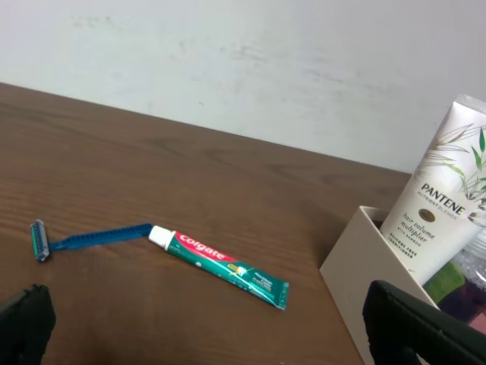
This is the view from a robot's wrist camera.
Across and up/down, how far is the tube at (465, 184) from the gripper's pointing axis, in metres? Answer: 0.189m right, 0.031m down
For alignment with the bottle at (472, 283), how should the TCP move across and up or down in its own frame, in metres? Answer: 0.212m right, 0.110m down
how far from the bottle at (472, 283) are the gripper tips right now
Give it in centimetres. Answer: 27.0cm
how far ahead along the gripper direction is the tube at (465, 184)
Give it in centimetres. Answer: 13.9cm
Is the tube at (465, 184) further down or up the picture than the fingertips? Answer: up
